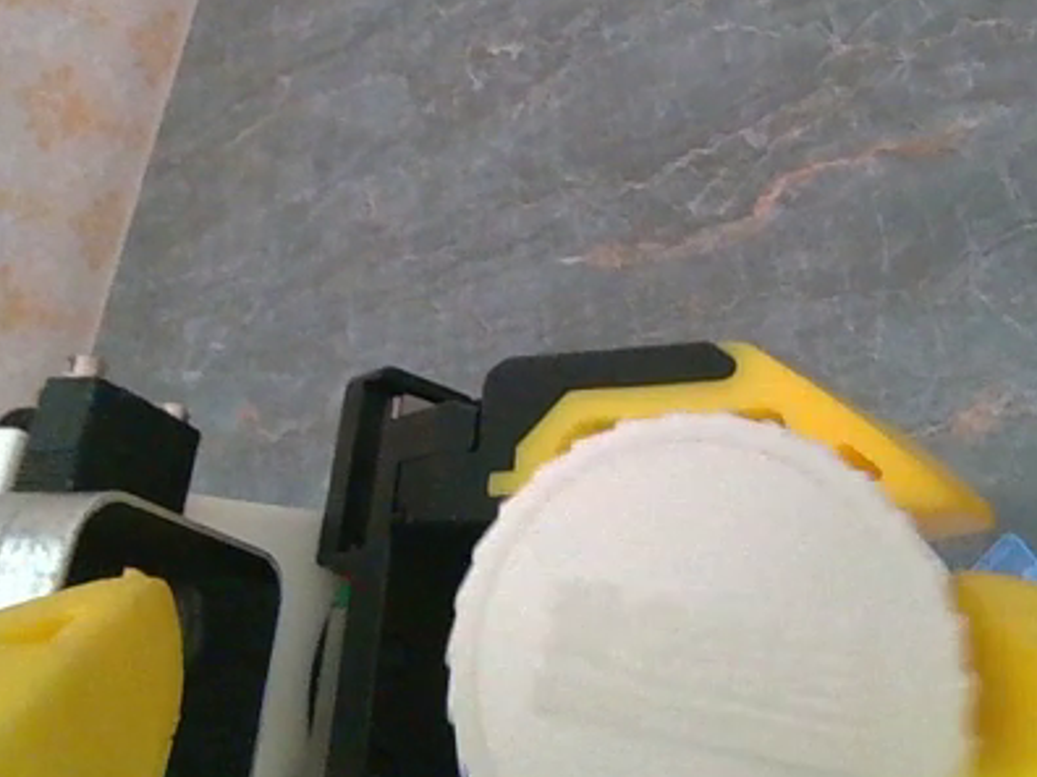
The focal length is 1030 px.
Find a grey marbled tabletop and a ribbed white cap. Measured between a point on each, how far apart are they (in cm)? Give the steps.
Grey marbled tabletop: at (800, 17), depth: about 41.6 cm
Ribbed white cap: at (710, 650), depth: about 7.3 cm
Difference across the image: about 15.1 cm
Depth difference = 41.6 - 7.3 = 34.3 cm
Distance = sqrt(difference across the image^2 + depth difference^2) = sqrt(15.1^2 + 34.3^2) = 37.5 cm
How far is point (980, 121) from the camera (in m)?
0.362
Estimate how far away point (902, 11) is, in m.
0.390
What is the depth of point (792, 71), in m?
0.411
